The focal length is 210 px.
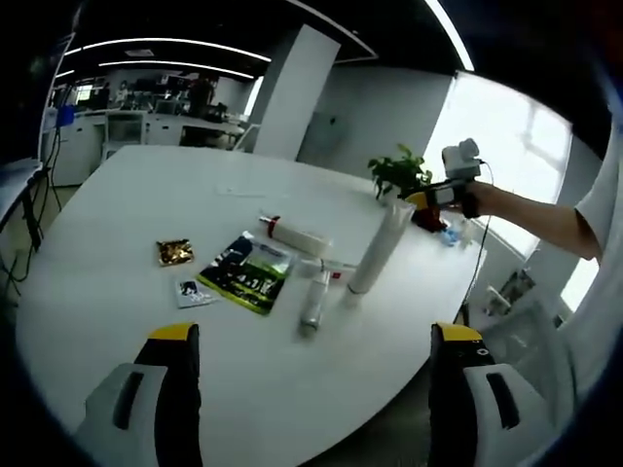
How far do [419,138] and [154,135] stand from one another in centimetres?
314.1

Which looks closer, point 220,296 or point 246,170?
point 220,296

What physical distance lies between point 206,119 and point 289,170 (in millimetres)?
2478

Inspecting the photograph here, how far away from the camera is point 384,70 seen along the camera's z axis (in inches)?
94.96

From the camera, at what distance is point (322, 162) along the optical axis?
3517 millimetres

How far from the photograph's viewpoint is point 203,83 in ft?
9.147

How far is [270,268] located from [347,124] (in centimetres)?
337.7

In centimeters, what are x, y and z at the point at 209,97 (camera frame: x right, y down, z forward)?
(-203.3, -259.4, 293.7)

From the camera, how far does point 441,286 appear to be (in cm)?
49.4

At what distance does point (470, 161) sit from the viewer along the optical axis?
0.897 feet

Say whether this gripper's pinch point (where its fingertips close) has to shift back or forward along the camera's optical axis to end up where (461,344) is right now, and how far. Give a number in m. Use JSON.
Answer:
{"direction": "back", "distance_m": 0.054}

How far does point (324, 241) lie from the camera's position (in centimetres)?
40.7

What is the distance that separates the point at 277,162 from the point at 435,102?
239.5 cm

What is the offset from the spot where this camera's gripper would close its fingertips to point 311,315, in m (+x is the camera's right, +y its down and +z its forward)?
(-0.004, 0.054, 0.122)

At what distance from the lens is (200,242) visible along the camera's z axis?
1.063ft

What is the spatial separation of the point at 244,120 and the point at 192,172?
4.545 m

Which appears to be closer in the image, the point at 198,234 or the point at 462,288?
the point at 198,234

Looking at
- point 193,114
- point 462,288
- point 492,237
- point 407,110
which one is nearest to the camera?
point 462,288

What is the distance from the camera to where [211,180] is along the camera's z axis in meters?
0.573

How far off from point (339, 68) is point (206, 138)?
9.299 ft

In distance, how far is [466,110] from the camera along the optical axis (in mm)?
1688

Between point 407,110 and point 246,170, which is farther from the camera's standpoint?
point 407,110

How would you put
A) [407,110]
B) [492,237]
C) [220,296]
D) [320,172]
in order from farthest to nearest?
[407,110] → [492,237] → [320,172] → [220,296]

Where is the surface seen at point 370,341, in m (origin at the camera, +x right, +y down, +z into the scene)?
(0.081, 0.161, 0.269)

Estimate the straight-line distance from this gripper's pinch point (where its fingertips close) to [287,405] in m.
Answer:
0.134

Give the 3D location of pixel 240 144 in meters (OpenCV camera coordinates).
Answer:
(-0.714, -0.844, 1.748)

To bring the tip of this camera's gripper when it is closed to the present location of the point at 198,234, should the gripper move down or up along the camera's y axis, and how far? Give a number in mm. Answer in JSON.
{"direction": "up", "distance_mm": 47}
